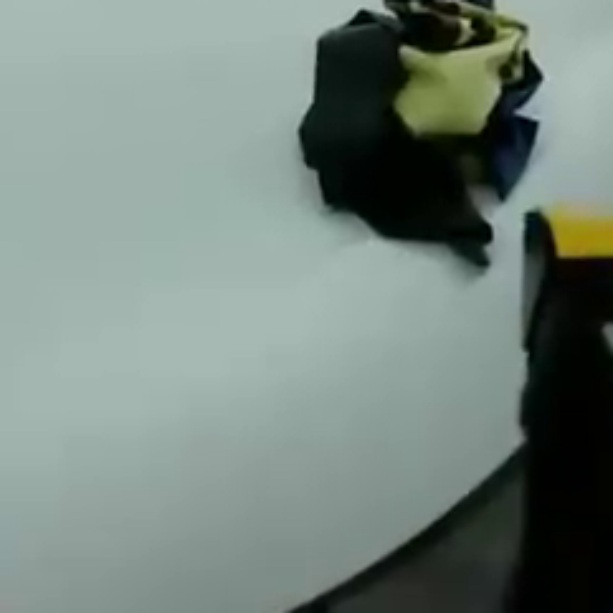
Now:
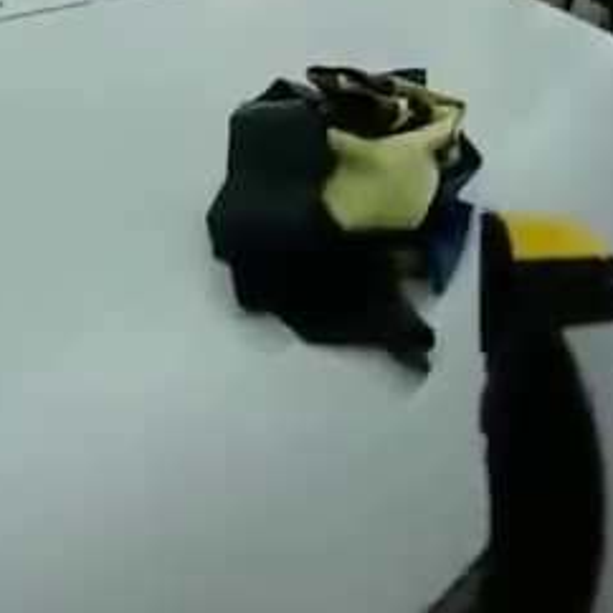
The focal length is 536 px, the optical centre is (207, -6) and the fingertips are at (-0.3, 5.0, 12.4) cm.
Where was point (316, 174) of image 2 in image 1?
[389, 87]
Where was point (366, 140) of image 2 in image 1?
[432, 55]
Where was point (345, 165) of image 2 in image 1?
[415, 79]
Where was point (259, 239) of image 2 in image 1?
[342, 148]
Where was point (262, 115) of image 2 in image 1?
[344, 38]
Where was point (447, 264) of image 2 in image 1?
[507, 174]
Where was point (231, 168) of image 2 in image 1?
[318, 87]
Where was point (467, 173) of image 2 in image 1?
[529, 89]
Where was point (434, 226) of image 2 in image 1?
[495, 135]
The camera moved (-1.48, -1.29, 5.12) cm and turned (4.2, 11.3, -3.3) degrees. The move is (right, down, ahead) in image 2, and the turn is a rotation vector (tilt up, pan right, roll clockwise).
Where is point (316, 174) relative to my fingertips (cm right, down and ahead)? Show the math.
Same point in image 1: (389, 87)
Lens distortion: too large to triangulate
Depth by eye ~ 27.7 cm
Right of the camera ~ 6.0 cm
Down from the camera ~ 9.8 cm
Offset = (right, down, depth) - fingertips = (6.0, 9.8, 27.7) - (-0.3, 5.0, 12.4) = (6.3, 4.8, 15.3) cm
If I closed now, would that point be between the fingertips? no
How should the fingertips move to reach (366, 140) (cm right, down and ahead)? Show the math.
Same point in image 1: (432, 55)
Lens distortion: too large to triangulate
Depth by eye ~ 28.3 cm
Right of the camera ~ 8.9 cm
Down from the camera ~ 8.2 cm
Offset = (right, down, depth) - fingertips = (8.9, 8.2, 28.3) - (-0.3, 5.0, 12.4) = (9.2, 3.2, 15.9) cm
If I closed now, would that point be between the fingertips? no
